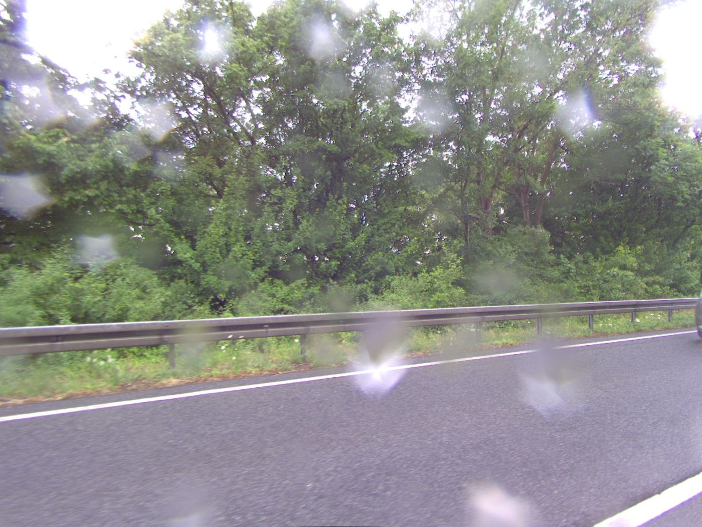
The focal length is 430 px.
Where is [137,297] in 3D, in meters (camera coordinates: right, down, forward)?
(-4.22, 0.65, 8.42)

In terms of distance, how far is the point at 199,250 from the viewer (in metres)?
9.60

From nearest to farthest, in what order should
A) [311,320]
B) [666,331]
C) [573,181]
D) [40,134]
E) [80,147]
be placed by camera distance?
1. [311,320]
2. [40,134]
3. [80,147]
4. [666,331]
5. [573,181]

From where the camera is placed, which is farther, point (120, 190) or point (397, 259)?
point (397, 259)

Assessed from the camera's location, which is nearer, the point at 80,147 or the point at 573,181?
the point at 80,147

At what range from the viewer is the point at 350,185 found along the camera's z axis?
12.2 meters

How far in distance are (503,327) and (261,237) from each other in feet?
21.3

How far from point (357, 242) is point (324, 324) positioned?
4.70 metres

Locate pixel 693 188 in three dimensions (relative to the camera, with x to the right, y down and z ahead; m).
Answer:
(13.79, -2.92, 17.81)

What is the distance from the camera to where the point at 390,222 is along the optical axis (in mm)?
13128

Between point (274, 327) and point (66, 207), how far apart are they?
20.3ft

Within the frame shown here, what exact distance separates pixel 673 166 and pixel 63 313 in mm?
20219

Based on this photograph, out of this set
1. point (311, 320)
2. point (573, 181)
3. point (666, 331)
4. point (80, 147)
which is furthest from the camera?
point (573, 181)

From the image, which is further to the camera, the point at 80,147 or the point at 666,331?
the point at 666,331

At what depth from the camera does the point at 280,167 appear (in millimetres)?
10801

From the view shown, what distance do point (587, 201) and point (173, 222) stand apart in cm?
1671

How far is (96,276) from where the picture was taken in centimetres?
810

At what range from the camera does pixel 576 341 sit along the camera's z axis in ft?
29.1

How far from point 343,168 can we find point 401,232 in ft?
10.4

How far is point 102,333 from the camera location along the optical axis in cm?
540

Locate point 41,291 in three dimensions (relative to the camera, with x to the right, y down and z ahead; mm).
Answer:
(-5032, 441, 6907)

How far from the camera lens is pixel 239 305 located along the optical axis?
8603 millimetres

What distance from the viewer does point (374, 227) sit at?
41.9 ft
